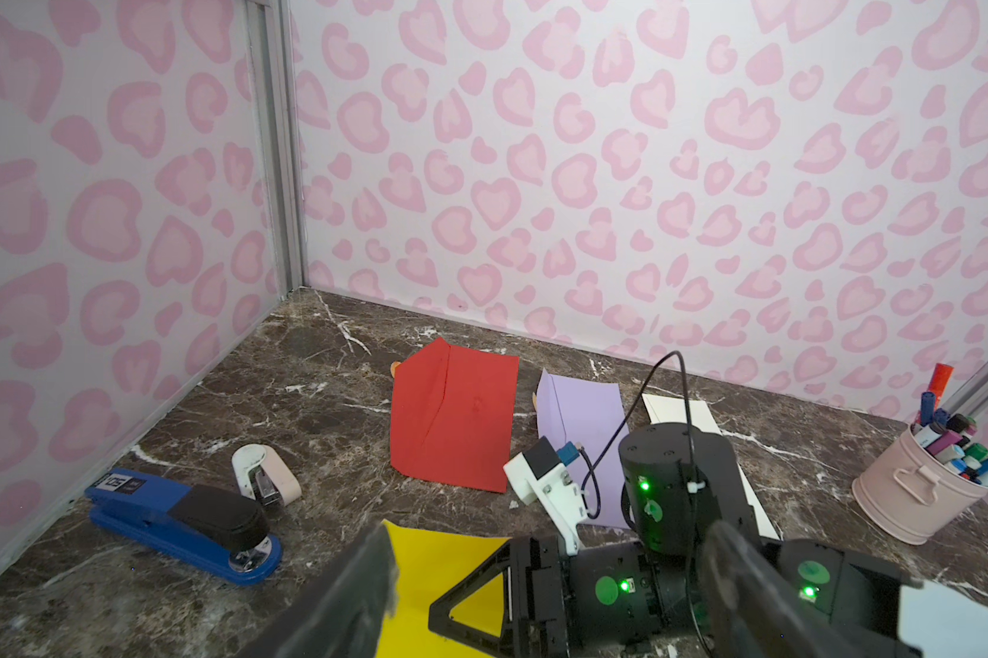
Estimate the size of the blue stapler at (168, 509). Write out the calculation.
Physical size ≈ 14.9 cm
Edge pixels: (99, 480), (280, 556)
Size in pixels = √((280 − 99)² + (556 − 480)²) = 196 px
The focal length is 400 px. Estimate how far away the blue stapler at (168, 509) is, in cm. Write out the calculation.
Depth = focal length × physical size ÷ size in pixels = 400 × 14.9 ÷ 196 = 30.4 cm
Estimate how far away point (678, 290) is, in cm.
65.5
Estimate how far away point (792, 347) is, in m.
0.70
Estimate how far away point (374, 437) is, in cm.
44.6
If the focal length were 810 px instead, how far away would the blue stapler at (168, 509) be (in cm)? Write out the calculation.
Depth = focal length × physical size ÷ size in pixels = 810 × 14.9 ÷ 196 = 61.6 cm
